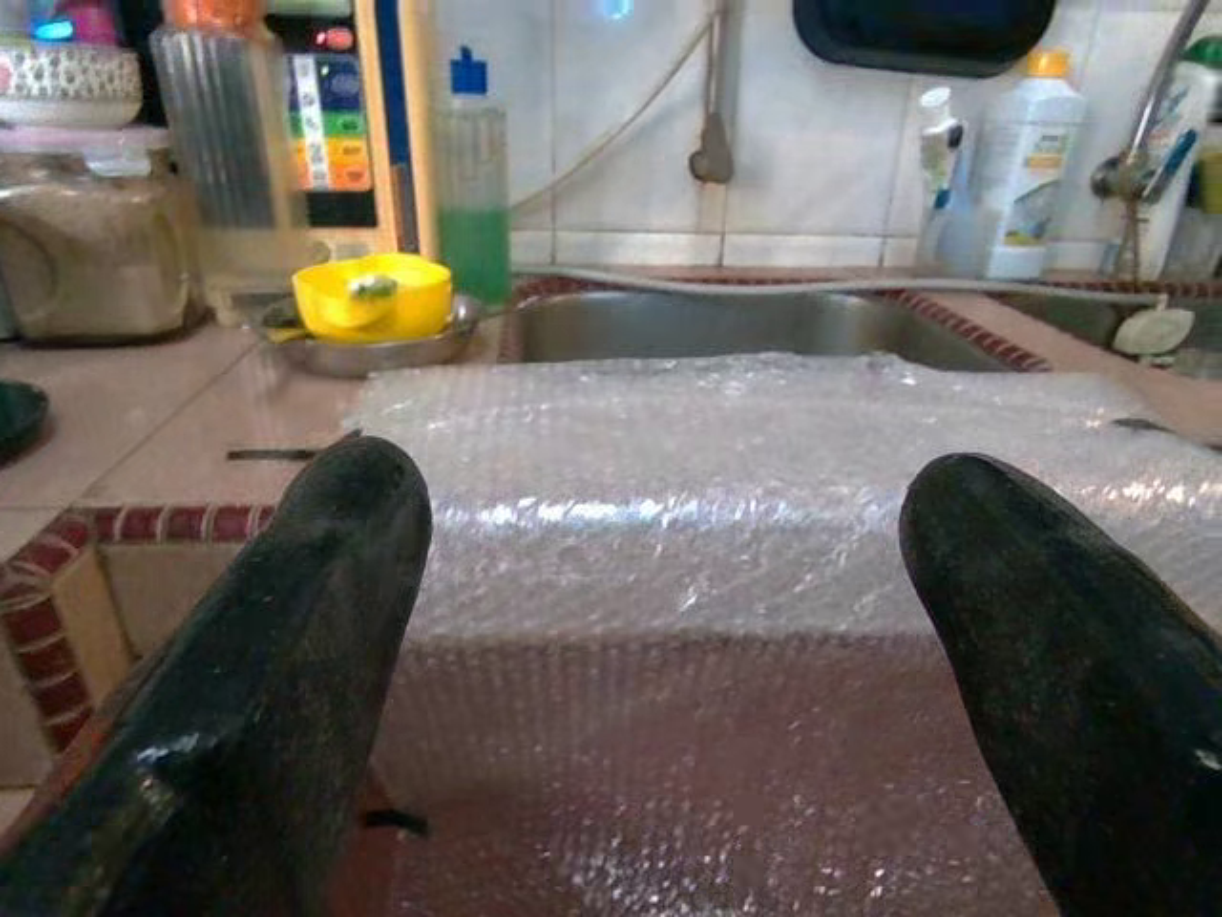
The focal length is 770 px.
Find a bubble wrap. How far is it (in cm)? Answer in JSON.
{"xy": [676, 702], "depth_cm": 39.2}
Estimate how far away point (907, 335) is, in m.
0.755
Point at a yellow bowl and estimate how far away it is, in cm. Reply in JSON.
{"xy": [413, 310], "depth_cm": 50.6}
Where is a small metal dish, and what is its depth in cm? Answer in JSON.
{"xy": [325, 358], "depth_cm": 49.6}
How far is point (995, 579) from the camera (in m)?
0.081
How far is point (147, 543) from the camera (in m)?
0.343
